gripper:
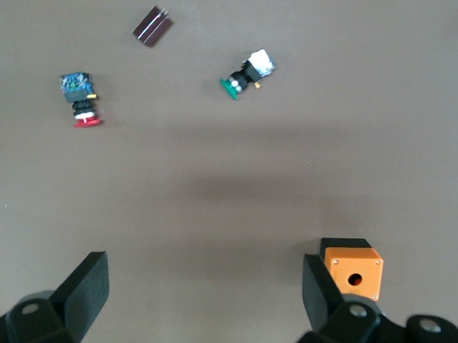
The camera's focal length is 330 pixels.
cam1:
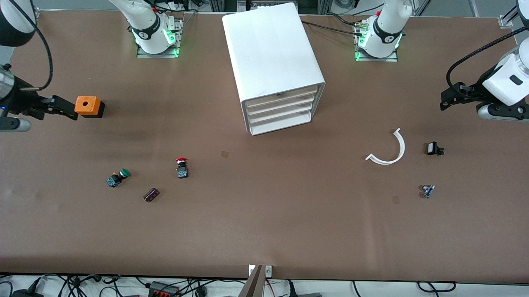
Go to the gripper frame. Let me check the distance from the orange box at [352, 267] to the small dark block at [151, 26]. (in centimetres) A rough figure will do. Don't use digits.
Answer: Forty-six centimetres
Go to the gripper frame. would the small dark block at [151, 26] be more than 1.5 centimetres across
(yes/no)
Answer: Yes
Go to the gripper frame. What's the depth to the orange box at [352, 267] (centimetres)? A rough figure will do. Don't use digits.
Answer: Fifty centimetres
